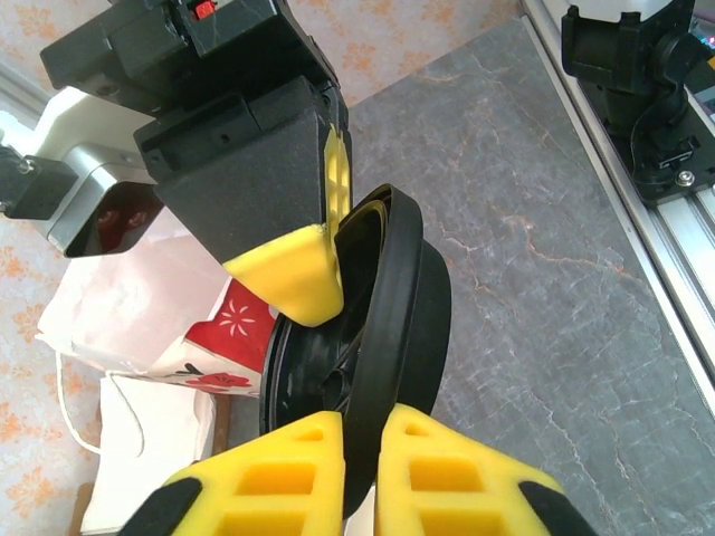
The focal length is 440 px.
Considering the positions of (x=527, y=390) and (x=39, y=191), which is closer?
(x=39, y=191)

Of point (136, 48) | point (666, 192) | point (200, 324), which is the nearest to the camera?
point (136, 48)

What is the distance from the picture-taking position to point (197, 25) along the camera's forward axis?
10.9 centimetres

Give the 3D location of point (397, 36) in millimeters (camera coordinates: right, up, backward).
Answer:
(70, 361, -677)

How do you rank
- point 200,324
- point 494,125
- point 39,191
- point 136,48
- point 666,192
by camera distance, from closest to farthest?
1. point 136,48
2. point 39,191
3. point 200,324
4. point 666,192
5. point 494,125

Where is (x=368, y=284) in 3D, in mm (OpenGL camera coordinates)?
(6, -5, -153)

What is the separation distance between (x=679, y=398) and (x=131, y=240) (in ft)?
1.270

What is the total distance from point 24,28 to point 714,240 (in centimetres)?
88.9

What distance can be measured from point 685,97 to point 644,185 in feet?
0.277

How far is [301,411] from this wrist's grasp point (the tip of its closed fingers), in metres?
0.072

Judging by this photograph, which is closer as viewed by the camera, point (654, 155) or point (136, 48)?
point (136, 48)

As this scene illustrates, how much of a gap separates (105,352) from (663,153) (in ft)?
1.711

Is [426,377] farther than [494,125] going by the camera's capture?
No

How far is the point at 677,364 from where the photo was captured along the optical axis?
339 millimetres

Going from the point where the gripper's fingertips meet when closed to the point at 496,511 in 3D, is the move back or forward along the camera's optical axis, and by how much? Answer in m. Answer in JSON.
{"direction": "back", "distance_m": 0.036}

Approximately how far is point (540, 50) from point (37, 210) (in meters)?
0.585

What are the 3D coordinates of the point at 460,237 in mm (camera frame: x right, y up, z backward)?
(122, 36, -495)

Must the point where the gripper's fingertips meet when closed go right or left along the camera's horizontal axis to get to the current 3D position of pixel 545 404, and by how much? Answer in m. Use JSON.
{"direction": "right", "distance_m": 0.165}

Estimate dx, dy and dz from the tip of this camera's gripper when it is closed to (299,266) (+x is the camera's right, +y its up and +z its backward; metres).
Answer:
(-0.017, 0.036, -0.044)

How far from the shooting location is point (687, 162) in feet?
1.269

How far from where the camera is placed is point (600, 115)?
1.510 feet

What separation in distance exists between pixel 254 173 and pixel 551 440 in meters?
0.346

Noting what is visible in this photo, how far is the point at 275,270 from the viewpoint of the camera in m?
0.137

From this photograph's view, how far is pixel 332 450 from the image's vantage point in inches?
2.84

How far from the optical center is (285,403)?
0.161 metres

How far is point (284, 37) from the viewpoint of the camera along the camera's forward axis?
11.6 centimetres

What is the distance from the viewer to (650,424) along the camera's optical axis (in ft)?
1.087
